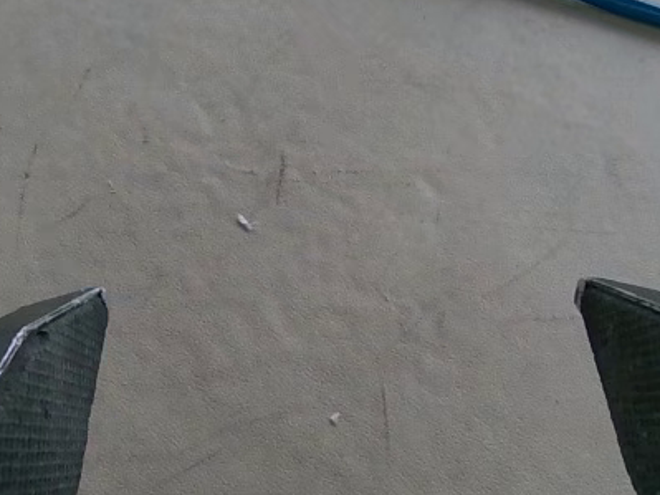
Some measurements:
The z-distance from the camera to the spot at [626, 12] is 0.194 m.
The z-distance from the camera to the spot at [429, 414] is 0.130 m.
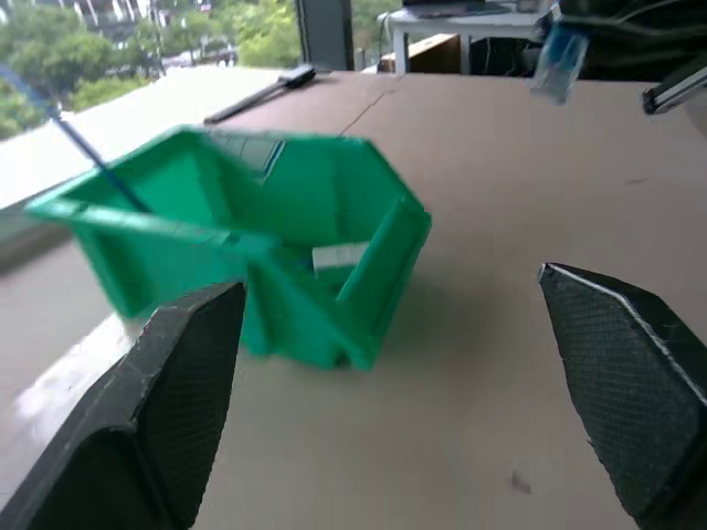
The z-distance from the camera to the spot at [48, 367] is 0.237 m.
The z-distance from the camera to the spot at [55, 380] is 0.228 m.
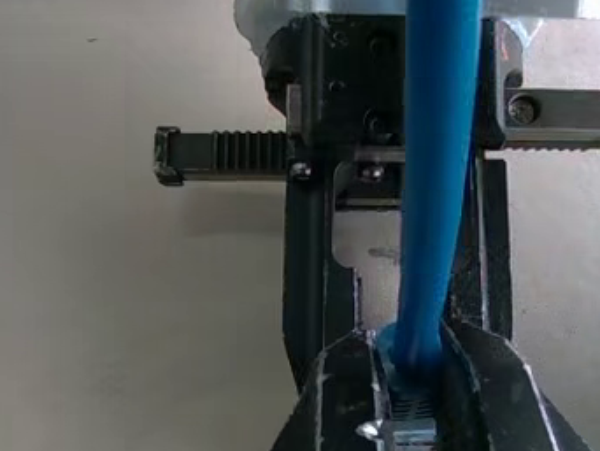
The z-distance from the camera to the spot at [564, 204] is 0.182 m.
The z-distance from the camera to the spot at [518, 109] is 0.131 m.
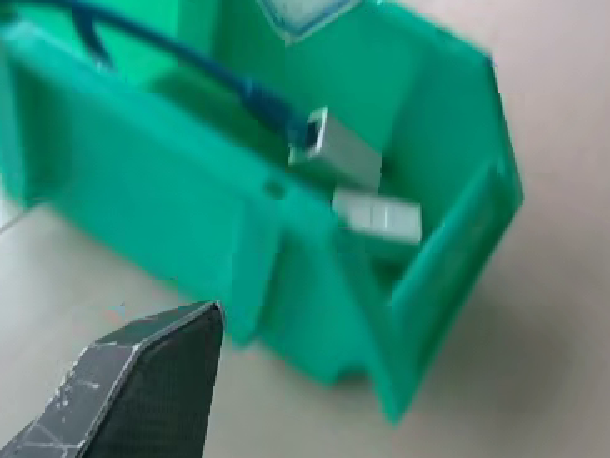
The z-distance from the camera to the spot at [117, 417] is 0.068 m.
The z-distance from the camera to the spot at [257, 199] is 0.180 m.
